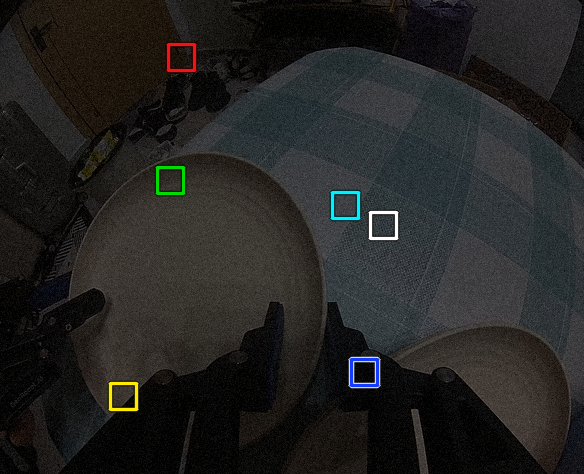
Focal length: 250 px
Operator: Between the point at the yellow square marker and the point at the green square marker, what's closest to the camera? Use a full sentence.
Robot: Of the point at the yellow square marker and the point at the green square marker, the camera is closer to the point at the yellow square marker.
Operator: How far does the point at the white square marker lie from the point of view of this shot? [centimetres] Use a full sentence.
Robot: From the lens, the point at the white square marker is about 16.1cm away.
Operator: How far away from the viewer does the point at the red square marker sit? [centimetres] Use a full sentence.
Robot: Relative to the camera, the point at the red square marker sits at a depth of 135.1cm.
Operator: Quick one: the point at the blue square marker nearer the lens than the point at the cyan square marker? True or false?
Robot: True
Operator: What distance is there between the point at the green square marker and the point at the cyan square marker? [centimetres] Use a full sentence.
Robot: The distance from the point at the green square marker to the point at the cyan square marker is 13.4cm.
